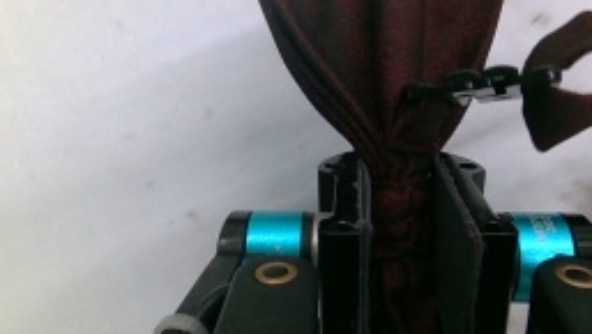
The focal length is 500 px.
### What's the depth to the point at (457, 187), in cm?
8.8 centimeters

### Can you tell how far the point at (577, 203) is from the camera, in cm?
13.6 centimeters

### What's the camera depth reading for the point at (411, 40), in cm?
9.4 centimeters

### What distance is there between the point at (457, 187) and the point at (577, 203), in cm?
7.1 centimeters

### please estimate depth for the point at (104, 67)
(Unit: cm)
16.6 centimeters

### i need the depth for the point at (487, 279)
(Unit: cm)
7.4 centimeters

